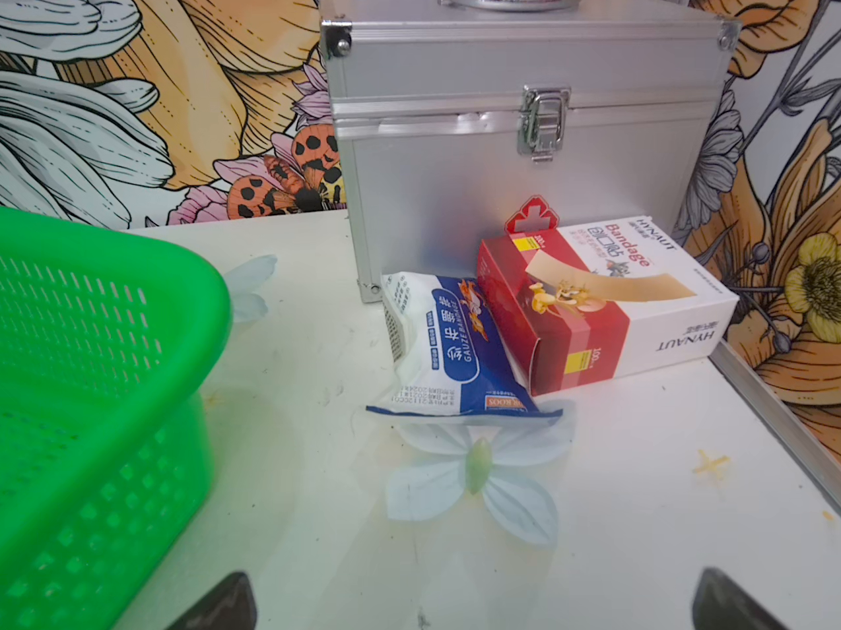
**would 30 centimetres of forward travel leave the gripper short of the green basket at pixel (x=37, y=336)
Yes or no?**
No

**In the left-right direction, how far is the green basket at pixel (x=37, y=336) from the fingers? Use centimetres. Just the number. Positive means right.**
-22.8

